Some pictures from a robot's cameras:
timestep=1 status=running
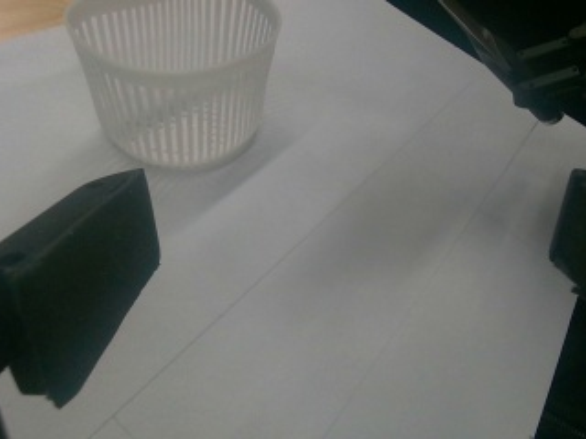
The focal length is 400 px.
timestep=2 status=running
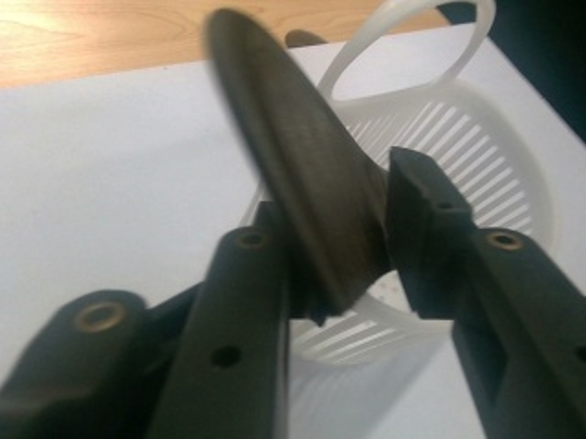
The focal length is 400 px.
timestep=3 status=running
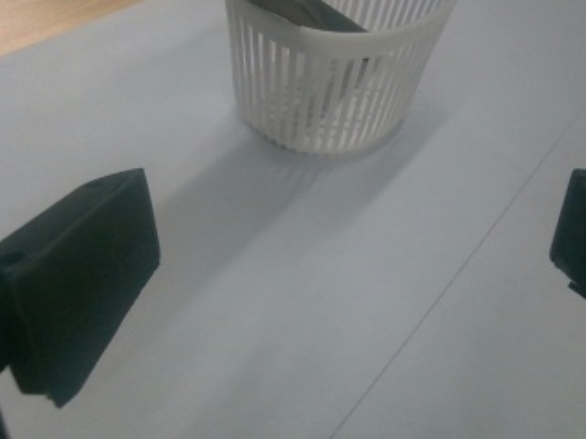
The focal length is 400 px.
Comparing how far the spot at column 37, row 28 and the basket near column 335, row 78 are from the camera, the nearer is the basket near column 335, row 78.
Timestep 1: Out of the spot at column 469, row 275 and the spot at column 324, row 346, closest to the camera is the spot at column 324, row 346.
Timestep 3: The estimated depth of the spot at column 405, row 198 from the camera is 24.2 centimetres.
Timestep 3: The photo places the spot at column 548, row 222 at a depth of 24.1 centimetres.
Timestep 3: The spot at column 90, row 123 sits 25.0 centimetres from the camera.
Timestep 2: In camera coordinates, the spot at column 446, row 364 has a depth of 21.6 centimetres.
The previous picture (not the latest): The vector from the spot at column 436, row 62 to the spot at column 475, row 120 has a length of 21.5 centimetres.
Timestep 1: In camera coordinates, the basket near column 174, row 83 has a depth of 23.6 centimetres.
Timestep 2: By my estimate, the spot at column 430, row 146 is 21.4 centimetres from the camera.
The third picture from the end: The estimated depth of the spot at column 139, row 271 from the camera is 8.3 centimetres.
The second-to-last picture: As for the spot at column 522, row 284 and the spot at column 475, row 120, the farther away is the spot at column 475, row 120.
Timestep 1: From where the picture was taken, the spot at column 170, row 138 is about 26.9 centimetres away.
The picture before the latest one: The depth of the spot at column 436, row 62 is 37.7 centimetres.
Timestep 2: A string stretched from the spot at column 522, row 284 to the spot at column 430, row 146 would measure 16.4 centimetres.
